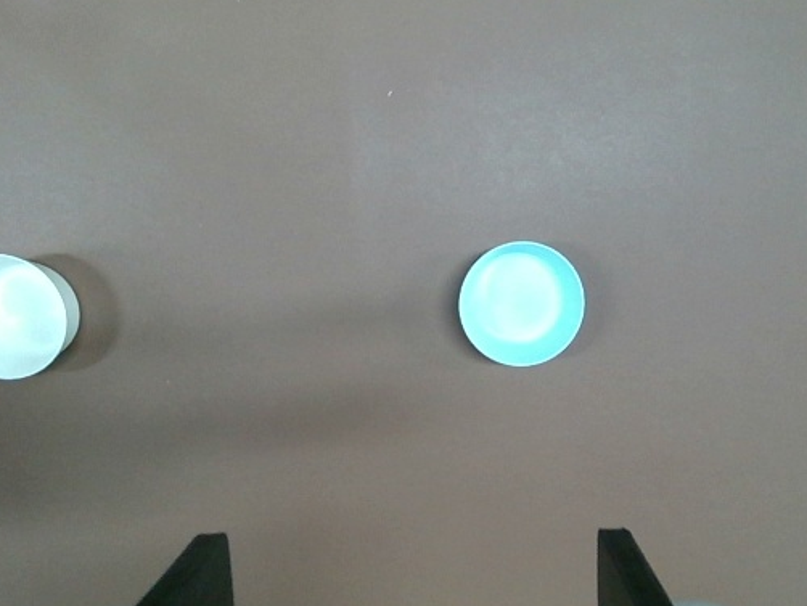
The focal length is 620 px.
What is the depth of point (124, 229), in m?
0.62
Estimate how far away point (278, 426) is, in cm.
65.3
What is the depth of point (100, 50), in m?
0.59
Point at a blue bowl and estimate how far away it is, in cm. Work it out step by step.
Location: (521, 296)
Endpoints: (458, 303), (584, 303)
Size in pixels = 584 - 458 = 126 px
Actual size ≈ 12.1 cm
Depth = focal length * actual size / size in pixels = 620 * 12.1 / 126 = 59.5 cm
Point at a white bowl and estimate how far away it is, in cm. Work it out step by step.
Location: (7, 307)
Endpoints: (8, 256), (8, 378)
Size in pixels = 378 - 256 = 122 px
Actual size ≈ 12.0 cm
Depth = focal length * actual size / size in pixels = 620 * 12.0 / 122 = 61.0 cm
